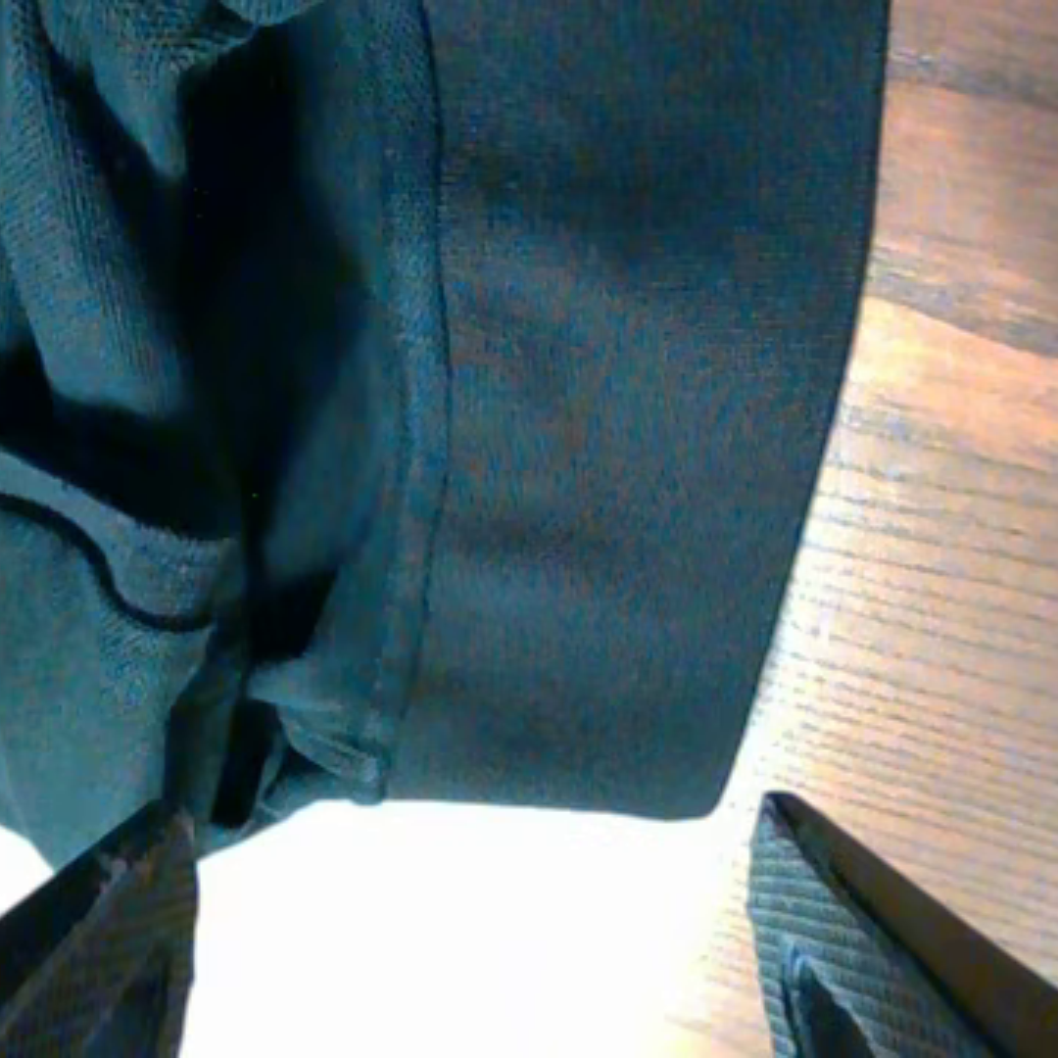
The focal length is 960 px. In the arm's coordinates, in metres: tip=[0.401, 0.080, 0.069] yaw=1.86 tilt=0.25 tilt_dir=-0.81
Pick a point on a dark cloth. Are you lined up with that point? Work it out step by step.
Dark cloth: at (192, 365)
Spot straight below the gripper: (574, 490)
Gap right in the image ≈ -0.057 m
Gap up in the image ≈ 0.024 m
Image right, in the arm's axes = (cos(yaw), sin(yaw)) = (cos(1.86), sin(1.86)) = (-0.285, 0.958)
Image up, in the arm's axes = (-sin(yaw), cos(yaw)) = (-0.958, -0.285)
Move = gap right × image right + gap up × image up = -0.057 × (-0.285, 0.958) + 0.024 × (-0.958, -0.285) = (-0.007, -0.061) m
New position = tip + move = (0.401, 0.080) + (-0.007, -0.061) = (0.394, 0.019) m
Length of the move = √((-0.007)² + (-0.061)²) = 0.061 m
Lined up (within 0.02 m)? 0.061 ≥ 0.02, so no
